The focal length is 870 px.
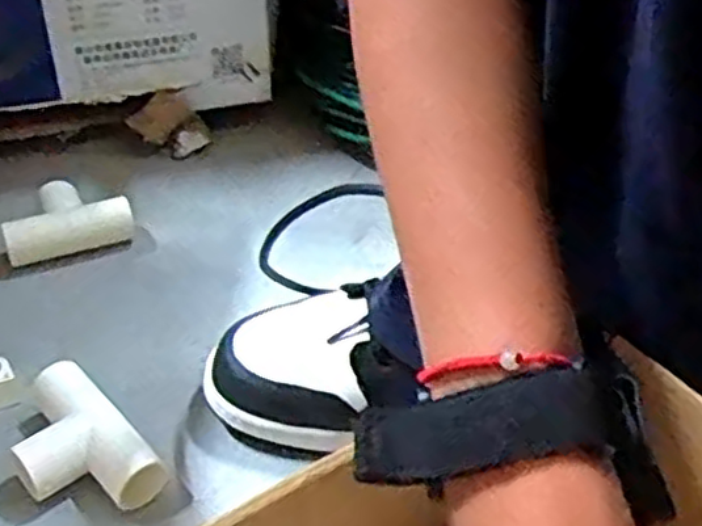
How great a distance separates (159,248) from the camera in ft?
1.871

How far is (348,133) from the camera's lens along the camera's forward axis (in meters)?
0.661

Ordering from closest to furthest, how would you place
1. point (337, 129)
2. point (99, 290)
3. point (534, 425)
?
point (534, 425)
point (99, 290)
point (337, 129)

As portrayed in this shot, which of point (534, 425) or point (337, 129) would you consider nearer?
point (534, 425)

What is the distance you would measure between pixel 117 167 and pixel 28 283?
0.428 feet

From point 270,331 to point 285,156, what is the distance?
0.739 ft

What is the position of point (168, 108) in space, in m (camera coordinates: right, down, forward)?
(-0.135, -0.115, 0.635)

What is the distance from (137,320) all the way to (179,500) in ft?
0.454

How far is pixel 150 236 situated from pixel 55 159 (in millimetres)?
118

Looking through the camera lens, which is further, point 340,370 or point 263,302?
point 263,302

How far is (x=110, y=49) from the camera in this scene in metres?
0.603

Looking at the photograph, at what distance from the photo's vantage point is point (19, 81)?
0.601 meters

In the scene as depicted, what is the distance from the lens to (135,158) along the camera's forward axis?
640 mm

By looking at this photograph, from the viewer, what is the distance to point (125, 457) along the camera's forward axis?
41.7 centimetres

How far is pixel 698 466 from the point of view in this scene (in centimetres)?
32.9

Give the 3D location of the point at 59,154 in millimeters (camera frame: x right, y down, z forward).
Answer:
(-216, -81, 630)

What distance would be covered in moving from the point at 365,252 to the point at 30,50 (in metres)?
0.273

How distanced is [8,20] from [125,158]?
12.6cm

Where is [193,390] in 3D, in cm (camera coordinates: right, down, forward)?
(-9.0, 7.2, 49.0)

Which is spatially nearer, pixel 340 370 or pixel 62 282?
pixel 340 370

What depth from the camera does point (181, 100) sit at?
63.7 cm

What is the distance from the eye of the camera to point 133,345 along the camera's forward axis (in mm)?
509

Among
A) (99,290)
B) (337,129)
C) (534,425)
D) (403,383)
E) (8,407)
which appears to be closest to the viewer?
(534,425)
